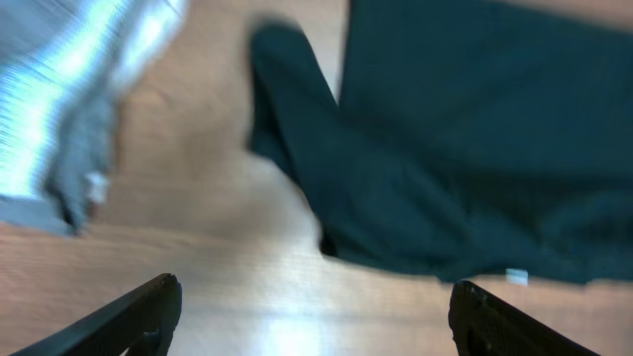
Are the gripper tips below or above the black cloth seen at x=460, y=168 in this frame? below
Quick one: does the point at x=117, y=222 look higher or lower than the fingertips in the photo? higher
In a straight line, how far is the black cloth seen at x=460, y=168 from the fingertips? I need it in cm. 28.8cm
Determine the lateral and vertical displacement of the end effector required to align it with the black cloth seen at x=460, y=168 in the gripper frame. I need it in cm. right 15.0cm / down 6.7cm
